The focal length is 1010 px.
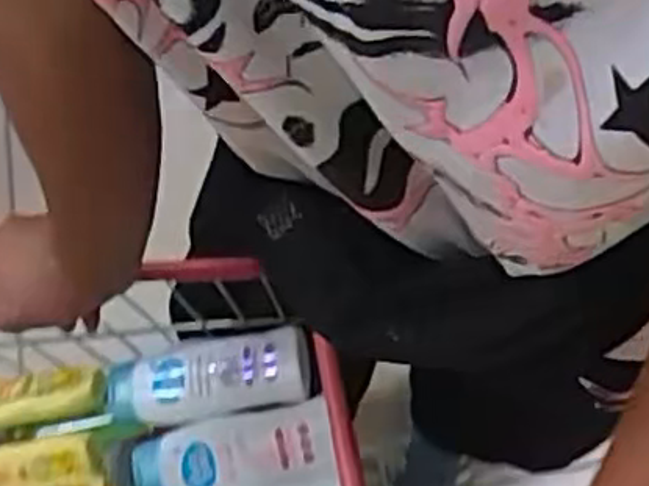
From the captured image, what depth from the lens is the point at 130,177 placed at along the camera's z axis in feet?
1.836

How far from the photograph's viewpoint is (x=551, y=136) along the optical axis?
29.1cm

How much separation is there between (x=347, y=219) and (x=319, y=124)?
0.368ft

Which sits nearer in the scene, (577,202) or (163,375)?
(577,202)

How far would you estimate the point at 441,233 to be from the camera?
500 millimetres

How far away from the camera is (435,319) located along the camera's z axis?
0.498 m

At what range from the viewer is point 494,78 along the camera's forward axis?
297 millimetres

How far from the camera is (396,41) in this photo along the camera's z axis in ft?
0.965

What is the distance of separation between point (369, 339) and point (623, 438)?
13.0cm

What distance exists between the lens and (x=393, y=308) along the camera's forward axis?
0.507 meters

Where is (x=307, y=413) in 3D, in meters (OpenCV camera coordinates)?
(-0.013, 0.135, 0.800)

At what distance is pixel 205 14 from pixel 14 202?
1416 mm

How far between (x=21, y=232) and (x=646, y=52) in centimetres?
49.5

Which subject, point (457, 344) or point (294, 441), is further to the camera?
point (294, 441)

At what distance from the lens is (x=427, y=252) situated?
50.6 cm

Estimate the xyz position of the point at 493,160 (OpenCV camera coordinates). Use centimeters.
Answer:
(5.4, -2.6, 31.8)

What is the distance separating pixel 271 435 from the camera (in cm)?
80.4

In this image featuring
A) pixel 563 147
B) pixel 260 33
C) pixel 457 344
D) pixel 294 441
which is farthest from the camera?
pixel 294 441

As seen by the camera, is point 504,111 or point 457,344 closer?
point 504,111

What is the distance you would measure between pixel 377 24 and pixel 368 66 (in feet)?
0.093

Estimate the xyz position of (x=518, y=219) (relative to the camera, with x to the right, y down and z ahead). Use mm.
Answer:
(66, -8, 340)

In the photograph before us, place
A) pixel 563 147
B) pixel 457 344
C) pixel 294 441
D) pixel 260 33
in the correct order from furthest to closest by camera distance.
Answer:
pixel 294 441 → pixel 457 344 → pixel 260 33 → pixel 563 147

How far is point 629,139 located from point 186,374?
0.613 meters
